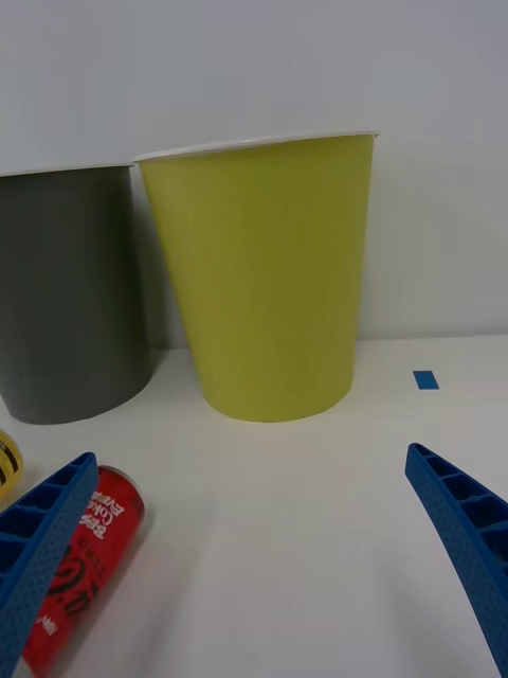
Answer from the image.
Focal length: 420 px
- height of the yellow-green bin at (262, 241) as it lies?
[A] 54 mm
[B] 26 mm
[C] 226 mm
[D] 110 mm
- C
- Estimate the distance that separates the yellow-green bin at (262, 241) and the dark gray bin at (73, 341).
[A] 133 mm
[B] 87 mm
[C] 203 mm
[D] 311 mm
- C
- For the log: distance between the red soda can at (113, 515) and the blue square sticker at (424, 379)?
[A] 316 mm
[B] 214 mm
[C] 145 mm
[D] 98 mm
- A
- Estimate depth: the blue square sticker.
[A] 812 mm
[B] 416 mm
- B
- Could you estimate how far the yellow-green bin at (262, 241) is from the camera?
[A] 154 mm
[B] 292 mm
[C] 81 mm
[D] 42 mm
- B
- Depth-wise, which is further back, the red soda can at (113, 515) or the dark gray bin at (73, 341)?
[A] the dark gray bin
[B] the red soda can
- A
